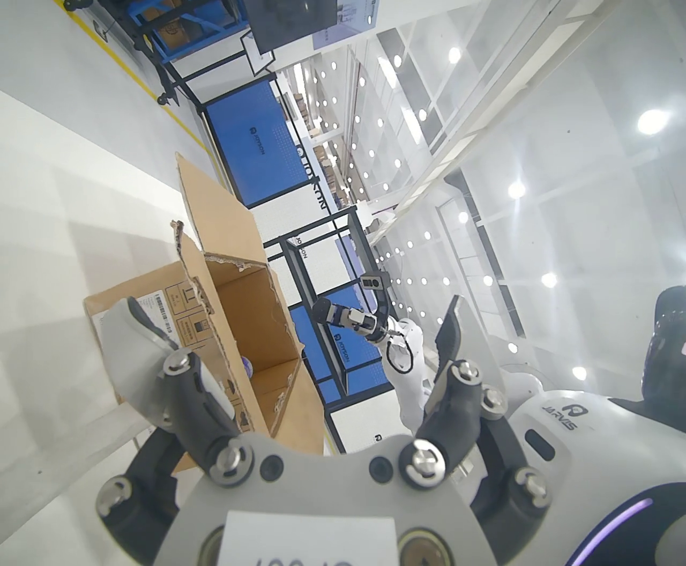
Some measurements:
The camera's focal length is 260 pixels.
Which lies at a shorter distance from the camera: the point at (253, 103) or the point at (89, 128)?
In the comparison between the point at (253, 103) and the point at (89, 128), the closer to the camera is the point at (89, 128).
Calculate the distance from the point at (295, 64) to the point at (253, 103).
The actual distance between the point at (295, 64) and the point at (253, 103) is close to 74 centimeters.
distance from the point at (104, 388) to the point at (379, 101)?
The real-world distance between the point at (104, 388) and the point at (379, 101) is approximately 622 centimeters.
From where this photo was taken, how far away is the point at (104, 388)?
The distance between the camera and the point at (104, 388) comes out to 28 centimeters.
Let me know the depth of the point at (56, 421).
The estimated depth of the point at (56, 421) from the camera is 22 centimeters.
how much farther is the point at (379, 101) compared to the point at (295, 64)
Measured from the camera, the point at (379, 101) sits behind the point at (295, 64) by 179 centimeters.
The point at (599, 182): more than 730 centimeters from the lens or not? (Y/N)
N
